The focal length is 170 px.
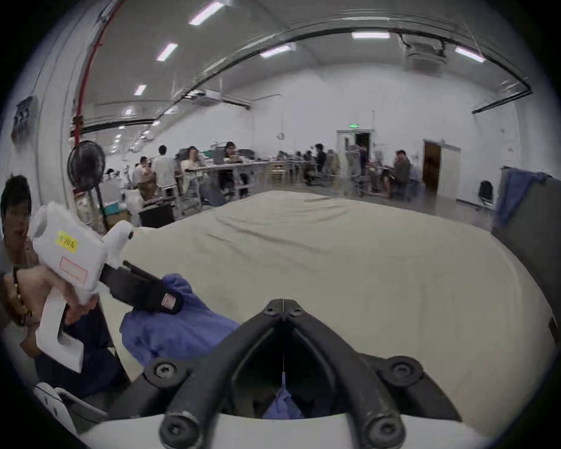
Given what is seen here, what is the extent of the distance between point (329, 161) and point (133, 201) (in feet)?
16.258

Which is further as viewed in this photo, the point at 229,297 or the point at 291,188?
the point at 291,188

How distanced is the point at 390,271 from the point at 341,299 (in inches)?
7.98

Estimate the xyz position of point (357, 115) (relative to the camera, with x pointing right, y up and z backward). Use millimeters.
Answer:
(3062, 4361, -5493)

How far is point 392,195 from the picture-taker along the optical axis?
3675 mm

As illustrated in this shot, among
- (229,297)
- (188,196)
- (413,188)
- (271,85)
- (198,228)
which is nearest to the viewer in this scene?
(229,297)

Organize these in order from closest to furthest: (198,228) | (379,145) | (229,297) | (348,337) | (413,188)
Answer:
(348,337)
(229,297)
(198,228)
(413,188)
(379,145)

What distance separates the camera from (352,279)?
0.411 metres

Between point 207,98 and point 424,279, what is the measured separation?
23.776 feet

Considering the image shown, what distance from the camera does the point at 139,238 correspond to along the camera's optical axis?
0.662 metres

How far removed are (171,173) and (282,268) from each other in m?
3.297

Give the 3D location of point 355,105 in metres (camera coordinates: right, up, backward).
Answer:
(3.014, 4.794, -5.350)

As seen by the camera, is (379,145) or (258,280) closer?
(258,280)

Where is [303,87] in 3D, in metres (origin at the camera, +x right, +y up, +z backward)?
(1.009, 6.245, -6.138)

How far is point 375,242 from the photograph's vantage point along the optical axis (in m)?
0.594

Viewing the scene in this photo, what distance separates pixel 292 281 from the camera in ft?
1.373

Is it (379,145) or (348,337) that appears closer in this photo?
(348,337)

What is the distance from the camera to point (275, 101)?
7.037 metres

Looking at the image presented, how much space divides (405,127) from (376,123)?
1209 millimetres

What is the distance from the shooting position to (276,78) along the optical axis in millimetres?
6511

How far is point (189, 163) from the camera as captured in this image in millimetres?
2333

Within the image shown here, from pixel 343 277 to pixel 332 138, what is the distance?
24.029ft

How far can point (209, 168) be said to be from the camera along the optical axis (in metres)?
1.775
